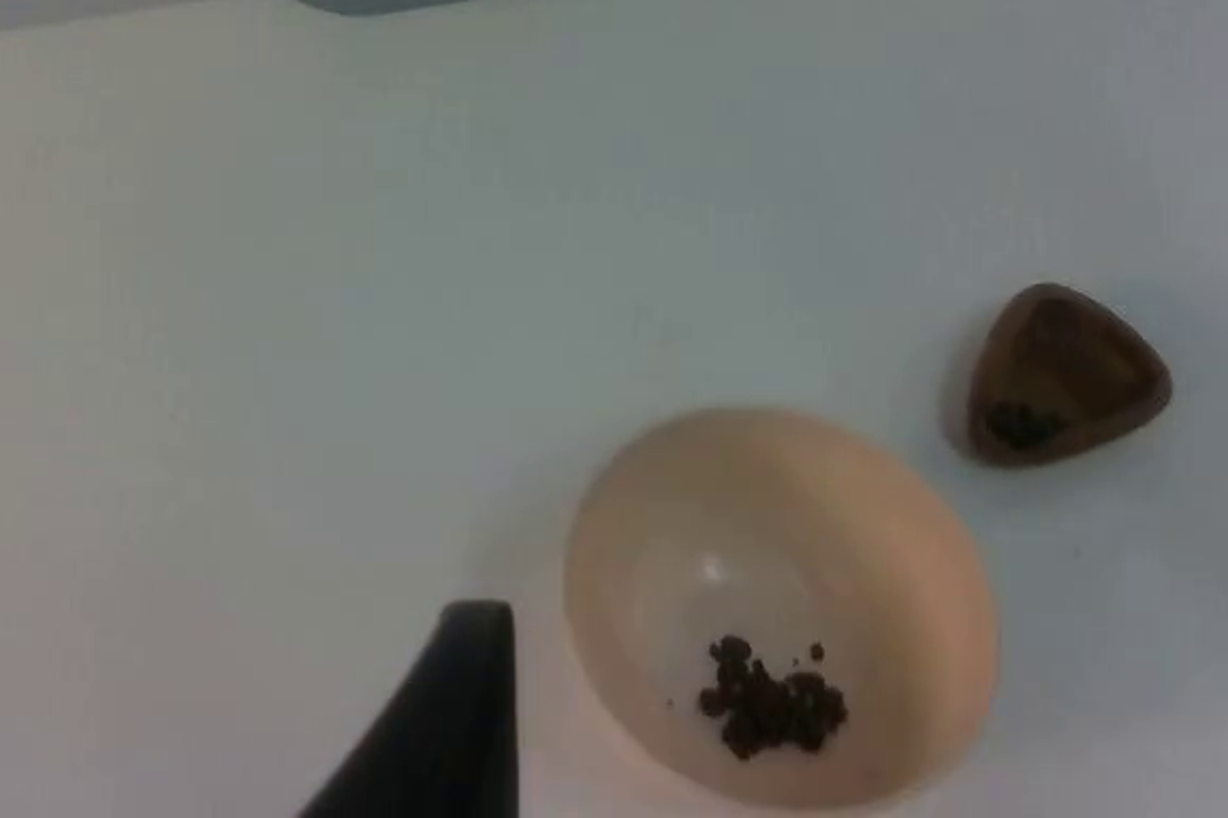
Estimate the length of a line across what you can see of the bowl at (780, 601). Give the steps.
Real size ~ 14.1 cm
Edges: (564, 609), (996, 609)
Apparent size = 996 - 564 = 432 px
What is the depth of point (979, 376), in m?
0.55
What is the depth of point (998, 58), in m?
0.70
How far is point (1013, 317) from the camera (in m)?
0.56
